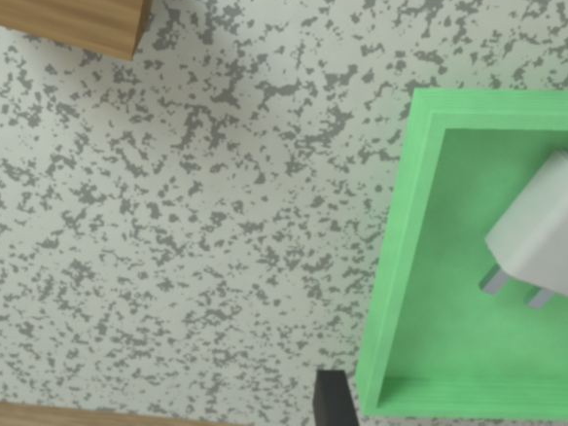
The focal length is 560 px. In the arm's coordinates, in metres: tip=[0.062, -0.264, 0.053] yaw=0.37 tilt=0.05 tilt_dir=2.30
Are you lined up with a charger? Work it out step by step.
Charger: at (563, 230)
Spot straight below the gripper: (184, 109)
Gap right in the picture ≈ 0.136 m
Gap up in the picture ≈ -0.034 m
Picture right, in the arm's axes = (cos(yaw), sin(yaw)) = (cos(0.37), sin(0.37)) = (0.932, 0.362)
Picture up, in the arm's axes = (-sin(yaw), cos(yaw)) = (-0.362, 0.932)
Move = gap right × picture right + gap up × picture up = 0.136 × (0.932, 0.362) + (-0.034) × (-0.362, 0.932) = (0.139, 0.018) m
New position = tip + move = (0.062, -0.264) + (0.139, 0.018) = (0.201, -0.246) m
Distance to move = √(0.139² + 0.018²) = 0.140 m
Lined up (within 0.02 m)? 0.140 ≥ 0.02, so no
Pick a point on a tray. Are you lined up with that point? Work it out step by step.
Tray: at (443, 301)
Spot straight below the gripper: (184, 109)
Gap right in the picture ≈ 0.113 m
Gap up in the picture ≈ -0.093 m
Picture right, in the arm's axes = (cos(yaw), sin(yaw)) = (cos(0.37), sin(0.37)) = (0.932, 0.362)
Picture up, in the arm's axes = (-sin(yaw), cos(yaw)) = (-0.362, 0.932)
Move = gap right × picture right + gap up × picture up = 0.113 × (0.932, 0.362) + (-0.093) × (-0.362, 0.932) = (0.139, -0.046) m
New position = tip + move = (0.062, -0.264) + (0.139, -0.046) = (0.201, -0.310) m
Distance to move = √(0.139² + (-0.046)²) = 0.146 m
Lined up (within 0.02 m)? 0.146 ≥ 0.02, so no
